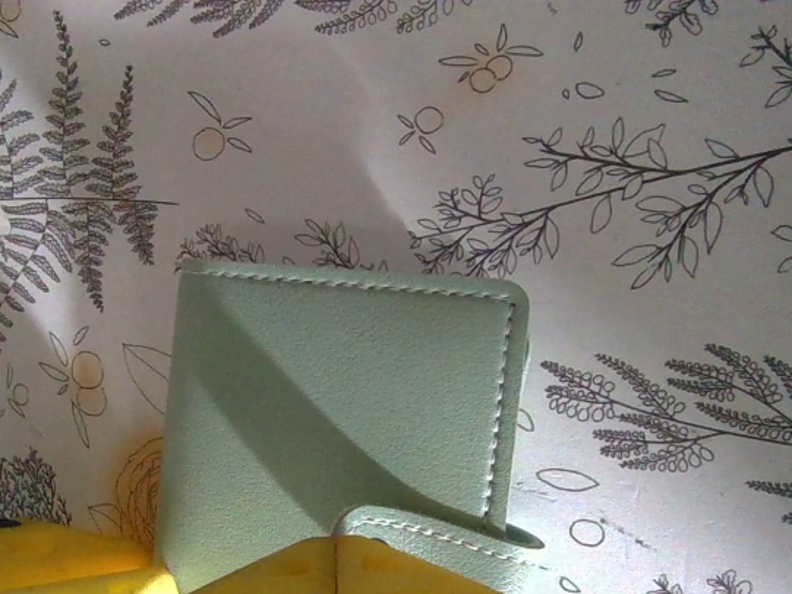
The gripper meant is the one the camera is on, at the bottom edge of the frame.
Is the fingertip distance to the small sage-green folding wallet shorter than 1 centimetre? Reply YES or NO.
NO

